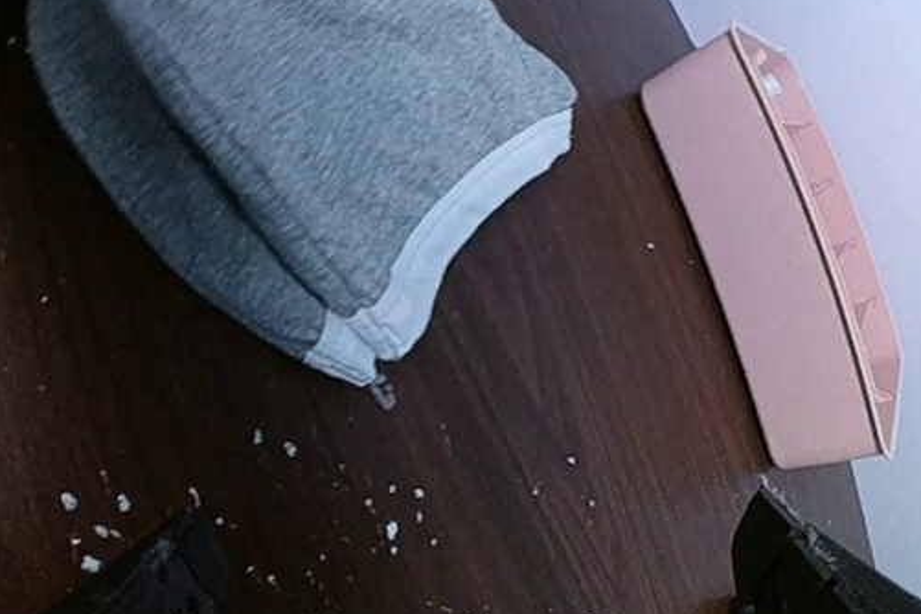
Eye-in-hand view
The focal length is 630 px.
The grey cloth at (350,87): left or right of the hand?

left

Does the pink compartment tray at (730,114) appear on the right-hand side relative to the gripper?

yes

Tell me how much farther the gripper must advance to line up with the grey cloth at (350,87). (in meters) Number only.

0.141

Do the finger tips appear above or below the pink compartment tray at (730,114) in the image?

below

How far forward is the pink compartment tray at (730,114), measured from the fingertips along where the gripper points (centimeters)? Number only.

29.2

